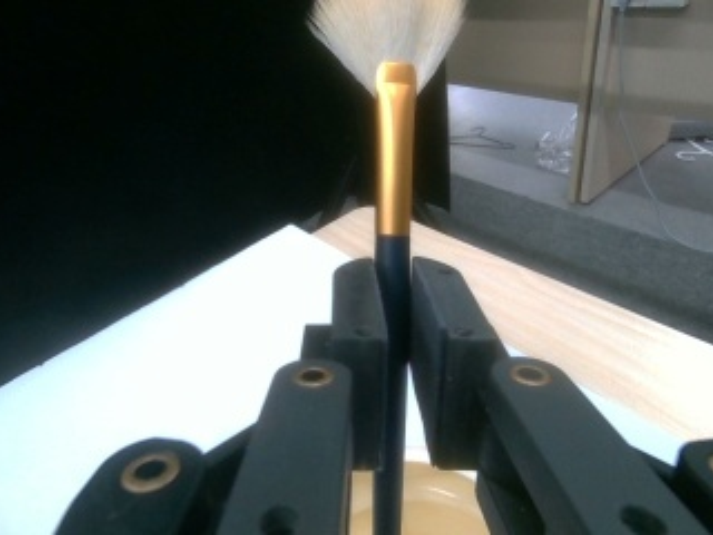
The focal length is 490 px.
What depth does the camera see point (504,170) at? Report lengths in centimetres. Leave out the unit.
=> 196.3
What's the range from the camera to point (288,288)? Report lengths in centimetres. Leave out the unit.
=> 40.8
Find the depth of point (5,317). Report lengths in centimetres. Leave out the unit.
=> 36.8
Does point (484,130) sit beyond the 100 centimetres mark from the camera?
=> Yes
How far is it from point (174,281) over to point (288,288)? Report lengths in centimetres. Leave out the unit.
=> 12.0
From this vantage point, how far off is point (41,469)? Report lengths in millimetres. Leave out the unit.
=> 297
